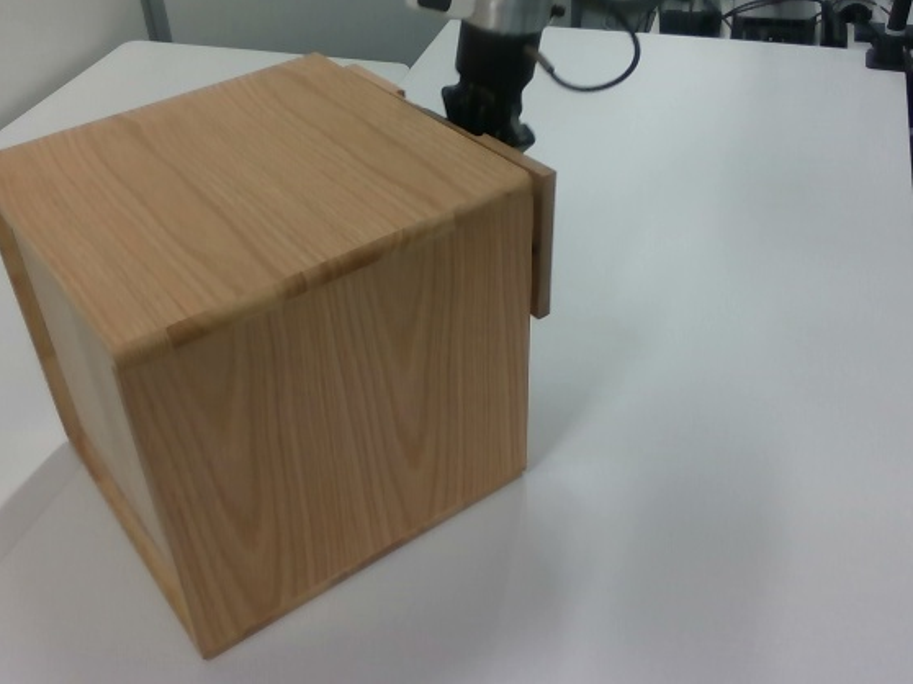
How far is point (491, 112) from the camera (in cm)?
93.8
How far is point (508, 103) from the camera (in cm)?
91.7
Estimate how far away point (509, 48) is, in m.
0.886
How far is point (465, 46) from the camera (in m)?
0.907
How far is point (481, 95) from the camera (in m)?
0.946
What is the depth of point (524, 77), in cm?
91.2
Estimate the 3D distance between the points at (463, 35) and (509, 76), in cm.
5.6
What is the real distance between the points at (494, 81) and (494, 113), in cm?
3.8
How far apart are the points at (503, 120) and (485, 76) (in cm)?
4.8
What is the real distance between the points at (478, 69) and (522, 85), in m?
0.045
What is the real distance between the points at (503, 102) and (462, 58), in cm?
5.5
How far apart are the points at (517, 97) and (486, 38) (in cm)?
6.6
